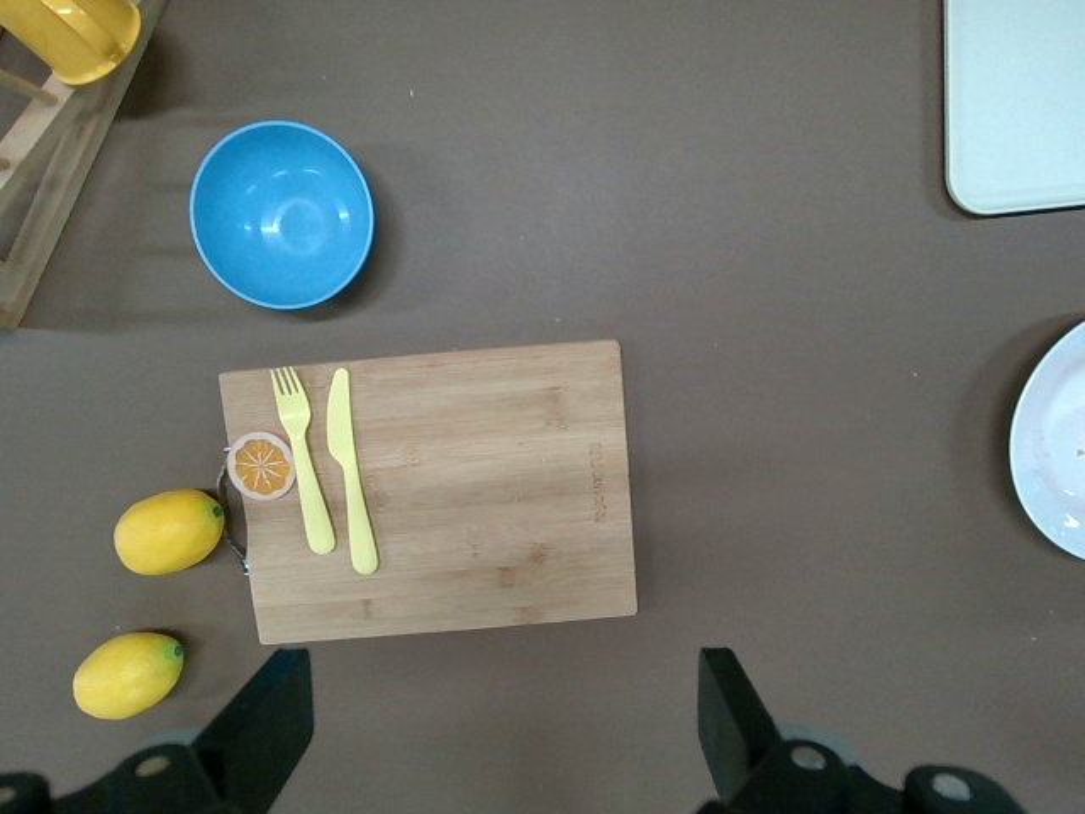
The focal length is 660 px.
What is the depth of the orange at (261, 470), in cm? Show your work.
Real size ≈ 5.7 cm
Edge pixels: (261, 431), (261, 499)
Size in the image = 499 − 431 = 68 px
Distance = focal length × real size / size in the image = 660 × 5.7 / 68 = 55.3 cm
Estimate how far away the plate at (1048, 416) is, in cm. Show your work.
Real size ≈ 15.8 cm
Edge pixels: (1047, 351), (1047, 536)
Size in the image = 536 − 351 = 185 px
Distance = focal length × real size / size in the image = 660 × 15.8 / 185 = 56.4 cm
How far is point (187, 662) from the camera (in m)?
0.58
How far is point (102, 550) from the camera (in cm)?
56.7
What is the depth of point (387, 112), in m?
0.52
